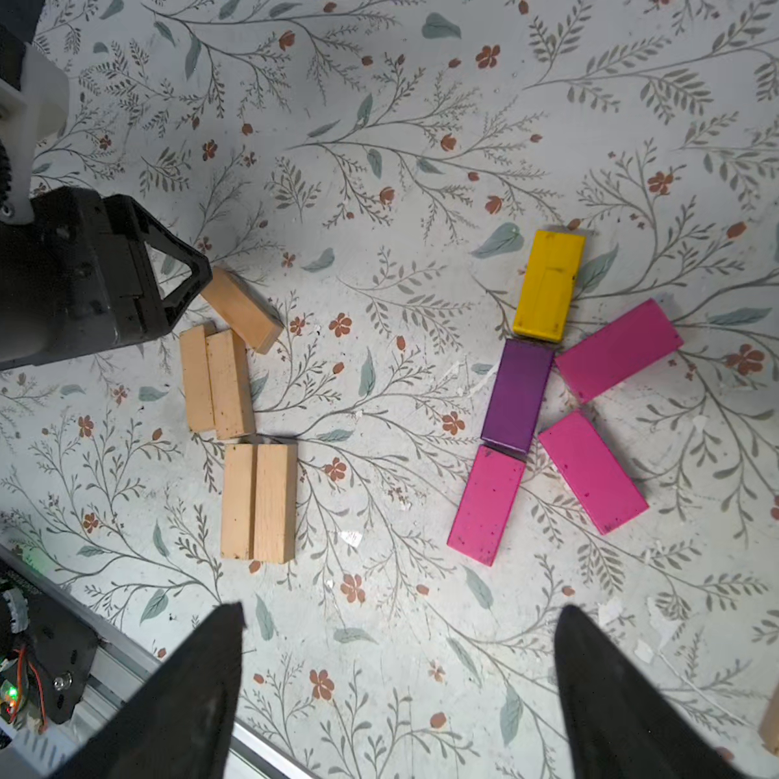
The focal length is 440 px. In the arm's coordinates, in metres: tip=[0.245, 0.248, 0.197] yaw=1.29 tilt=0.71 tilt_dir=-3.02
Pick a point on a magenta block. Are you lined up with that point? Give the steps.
Magenta block: at (487, 506)
Where the gripper would land, going straight down: (497, 528)
Offset right in the image ~ -0.006 m
Offset up in the image ~ 0.012 m
Image right, in the arm's axes = (cos(yaw), sin(yaw)) = (cos(1.29), sin(1.29)) = (0.277, 0.961)
Image up, in the arm's axes = (-sin(yaw), cos(yaw)) = (-0.961, 0.277)
Move = offset right * image right + offset up * image up = -0.006 * (0.277, 0.961) + 0.012 * (-0.961, 0.277) = (-0.013, -0.002) m
Goal = tip + move = (0.245, 0.248) + (-0.013, -0.002) = (0.232, 0.246) m
Distance to move = sqrt((-0.013)**2 + (-0.002)**2) = 0.013 m
Lined up (within 0.02 m)? 0.013 < 0.02, so yes
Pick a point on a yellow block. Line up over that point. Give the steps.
Yellow block: at (547, 285)
Where the gripper would land, going straight down: (497, 528)
Offset right in the image ~ 0.035 m
Offset up in the image ~ 0.133 m
Image right, in the arm's axes = (cos(yaw), sin(yaw)) = (cos(1.29), sin(1.29)) = (0.277, 0.961)
Image up, in the arm's axes = (-sin(yaw), cos(yaw)) = (-0.961, 0.277)
Move = offset right * image right + offset up * image up = 0.035 * (0.277, 0.961) + 0.133 * (-0.961, 0.277) = (-0.118, 0.070) m
Goal = tip + move = (0.245, 0.248) + (-0.118, 0.070) = (0.127, 0.318) m
Distance to move = sqrt((-0.118)**2 + 0.070**2) = 0.137 m
Lined up before moving (within 0.02 m)? 0.137 >= 0.02, so no
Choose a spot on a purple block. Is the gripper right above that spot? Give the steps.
Purple block: at (517, 393)
Where the gripper would land, going straight down: (497, 528)
Offset right in the image ~ 0.014 m
Offset up in the image ~ 0.073 m
Image right, in the arm's axes = (cos(yaw), sin(yaw)) = (cos(1.29), sin(1.29)) = (0.277, 0.961)
Image up, in the arm's axes = (-sin(yaw), cos(yaw)) = (-0.961, 0.277)
Move = offset right * image right + offset up * image up = 0.014 * (0.277, 0.961) + 0.073 * (-0.961, 0.277) = (-0.066, 0.034) m
Goal = tip + move = (0.245, 0.248) + (-0.066, 0.034) = (0.179, 0.282) m
Distance to move = sqrt((-0.066)**2 + 0.034**2) = 0.074 m
Lined up (within 0.02 m)? 0.074 >= 0.02, so no
